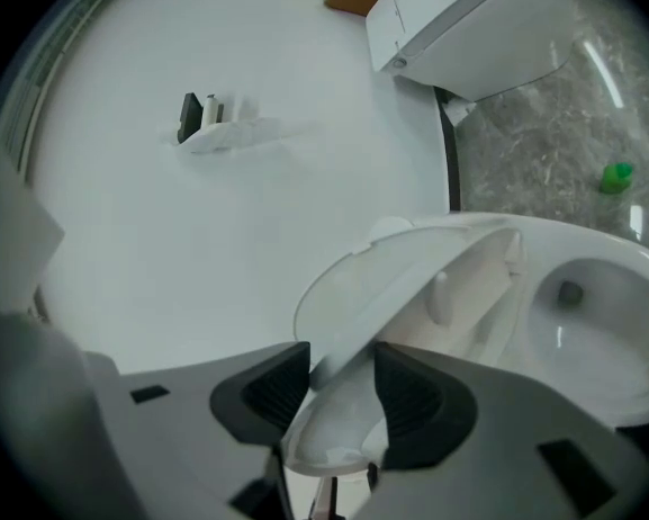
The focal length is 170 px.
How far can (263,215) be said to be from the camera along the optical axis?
51.5cm

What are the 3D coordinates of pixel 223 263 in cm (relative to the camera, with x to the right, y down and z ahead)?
(-32.5, 1.3, 50.7)

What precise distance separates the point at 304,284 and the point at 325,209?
265 millimetres

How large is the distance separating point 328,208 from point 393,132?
43.6 centimetres

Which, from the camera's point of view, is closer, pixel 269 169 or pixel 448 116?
pixel 269 169

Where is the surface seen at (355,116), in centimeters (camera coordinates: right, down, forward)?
(10.9, -54.4, 52.1)

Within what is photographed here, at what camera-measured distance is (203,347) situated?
52.3 cm

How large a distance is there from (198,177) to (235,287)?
14.70 inches

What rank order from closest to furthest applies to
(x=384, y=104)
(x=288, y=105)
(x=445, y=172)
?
(x=288, y=105)
(x=384, y=104)
(x=445, y=172)

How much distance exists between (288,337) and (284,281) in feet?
0.707

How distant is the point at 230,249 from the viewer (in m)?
0.506

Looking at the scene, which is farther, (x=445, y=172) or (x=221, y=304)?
(x=445, y=172)

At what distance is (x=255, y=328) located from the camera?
1.851 feet

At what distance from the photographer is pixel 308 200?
542 mm

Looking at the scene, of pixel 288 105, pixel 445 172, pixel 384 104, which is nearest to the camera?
pixel 288 105

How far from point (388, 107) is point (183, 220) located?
2.882ft

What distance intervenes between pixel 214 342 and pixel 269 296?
281mm

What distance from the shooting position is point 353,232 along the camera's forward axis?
596 millimetres

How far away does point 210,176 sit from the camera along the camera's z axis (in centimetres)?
45.3

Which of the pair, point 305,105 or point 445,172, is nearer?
point 305,105

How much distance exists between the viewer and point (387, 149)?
57.0 centimetres

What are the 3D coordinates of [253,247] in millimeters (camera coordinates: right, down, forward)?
(-226, -41, 523)

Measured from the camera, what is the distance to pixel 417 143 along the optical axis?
1.951 feet
